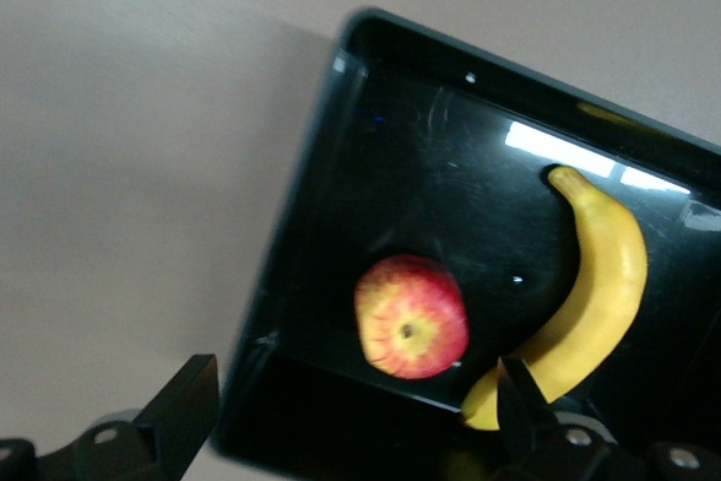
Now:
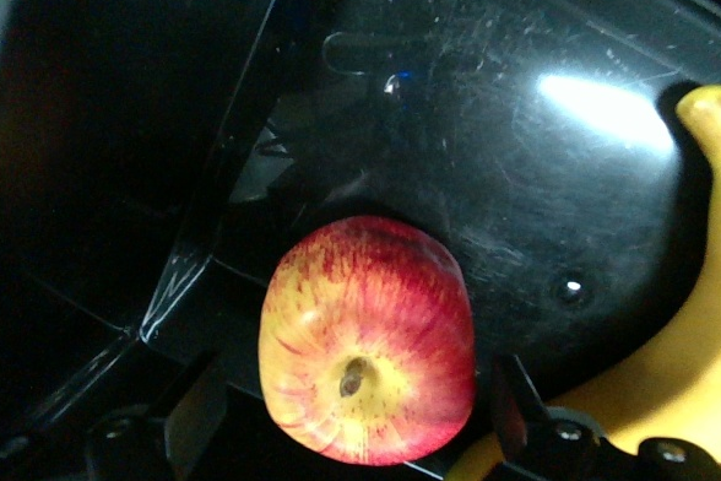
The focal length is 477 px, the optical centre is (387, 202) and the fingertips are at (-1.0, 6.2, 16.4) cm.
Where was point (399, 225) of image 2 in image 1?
[416, 257]
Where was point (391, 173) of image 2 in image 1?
[406, 229]
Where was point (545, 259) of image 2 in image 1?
[497, 266]
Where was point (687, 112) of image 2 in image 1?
[552, 180]
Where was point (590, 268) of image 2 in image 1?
[523, 267]
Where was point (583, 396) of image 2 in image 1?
[531, 343]
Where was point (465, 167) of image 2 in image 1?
[446, 222]
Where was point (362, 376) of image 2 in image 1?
[412, 328]
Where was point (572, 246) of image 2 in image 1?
[510, 256]
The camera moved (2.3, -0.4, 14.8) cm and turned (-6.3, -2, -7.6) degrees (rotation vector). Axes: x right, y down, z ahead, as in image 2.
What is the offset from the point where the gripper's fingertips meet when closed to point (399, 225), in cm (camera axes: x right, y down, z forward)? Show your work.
Match in image 1: (416, 257)
Lens distortion: small
Corrected for the turn = (416, 257) rotated by (6.3, 2, 7.6) degrees = (428, 209)
Shift in x = 428 - 399 = 29 px
Pixels from centre = 428 - 387 = 41 px
Depth = (focal length * move right - pixels from centre * move ahead) / shift = (477 * 2.3 - 41 * 14.8) / 29 = (1097.1 - 606.8) / 29 = 490.3 / 29 = 16.9 cm
Right of the camera = (x - centre x) * depth / focal length = (399 - 387) * 16.9 / 477 = 0.4 cm
Down from the camera = (y - centre y) * depth / focal length = (225 - 202) * 16.9 / 477 = 0.8 cm
Offset = (right, down, depth) - fingertips = (0.4, 0.8, 16.9) - (-1.0, 6.2, 16.4) = (1.4, -5.4, 0.5) cm
Is that point where the fingertips would close? no
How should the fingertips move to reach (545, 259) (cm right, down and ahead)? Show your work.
Match in image 1: (497, 266)
Lens distortion: small
Corrected for the turn = (497, 266) rotated by (6.3, 2, 7.6) degrees = (507, 229)
Shift in x = 507 - 545 = -38 px
Pixels from centre = 507 - 387 = 120 px
Depth = (focal length * move right - pixels from centre * move ahead) / shift = (477 * 2.3 - 120 * 14.8) / (-38) = (1097.1 - 1776) / (-38) = -678.9 / (-38) = 17.9 cm
Right of the camera = (x - centre x) * depth / focal length = (545 - 387) * 17.9 / 477 = 5.9 cm
Down from the camera = (y - centre y) * depth / focal length = (259 - 202) * 17.9 / 477 = 2.1 cm
Offset = (right, down, depth) - fingertips = (5.9, 2.1, 17.9) - (-1.0, 6.2, 16.4) = (6.9, -4.1, 1.5) cm
Is that point where the fingertips would close? no
